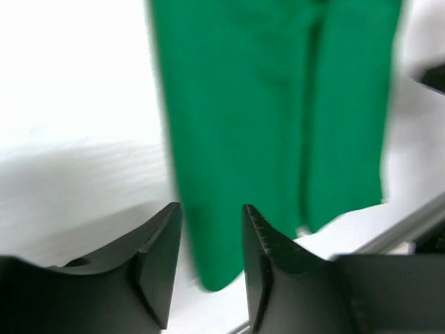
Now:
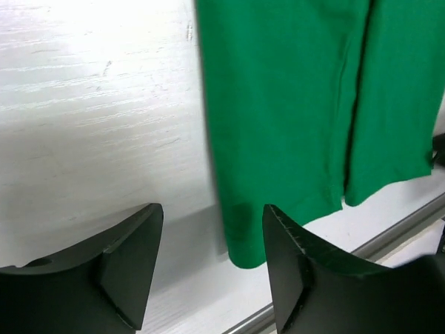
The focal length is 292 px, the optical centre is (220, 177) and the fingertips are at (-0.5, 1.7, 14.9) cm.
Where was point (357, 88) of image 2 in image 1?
[306, 134]
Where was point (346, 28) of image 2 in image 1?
[288, 90]
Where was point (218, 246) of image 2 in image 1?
[187, 271]
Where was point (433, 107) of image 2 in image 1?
[378, 146]
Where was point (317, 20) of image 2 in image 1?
[259, 87]
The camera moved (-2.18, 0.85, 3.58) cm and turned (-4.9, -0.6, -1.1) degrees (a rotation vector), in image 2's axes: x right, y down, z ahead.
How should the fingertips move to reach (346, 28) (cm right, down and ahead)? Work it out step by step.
In image 1: (288, 90)
Lens distortion: small
Without the rotation = (288, 90) rotated by (4.9, 0.6, 1.1) degrees = (295, 63)
Parallax in x = 295 - 346 = -51 px
Pixels from centre = 295 - 220 = 75 px
Depth = (focal length * move right - pixels from centre * move ahead) / parallax = (292 * (-2.18) - 75 * 3.58) / (-51) = (-636.56 - 268.5) / (-51) = -905.06 / (-51) = 17.7 cm
Right of the camera: about 7.7 cm
Down from the camera: about -9.2 cm
Offset = (right, down, depth) - fingertips = (7.7, -9.2, 17.7) - (-0.5, 1.7, 14.9) = (8.2, -10.9, 2.8) cm
Between the fingers? no
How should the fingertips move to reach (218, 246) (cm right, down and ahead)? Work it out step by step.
In image 1: (187, 271)
Lens distortion: small
Without the rotation = (187, 271) rotated by (4.9, 0.6, 1.1) degrees = (189, 243)
Parallax in x = 189 - 218 = -29 px
Pixels from centre = 189 - 220 = -31 px
Depth = (focal length * move right - pixels from centre * move ahead) / parallax = (292 * (-2.18) - (-31) * 3.58) / (-29) = (-636.56 - (-110.98)) / (-29) = -525.58 / (-29) = 18.1 cm
Right of the camera = (x - centre x) * depth / focal length = (218 - 220) * 18.1 / 292 = -0.1 cm
Down from the camera = (y - centre y) * depth / focal length = (246 - 177) * 18.1 / 292 = 4.3 cm
Offset = (right, down, depth) - fingertips = (-0.1, 4.3, 18.1) - (-0.5, 1.7, 14.9) = (0.4, 2.6, 3.2) cm
Between the fingers? no
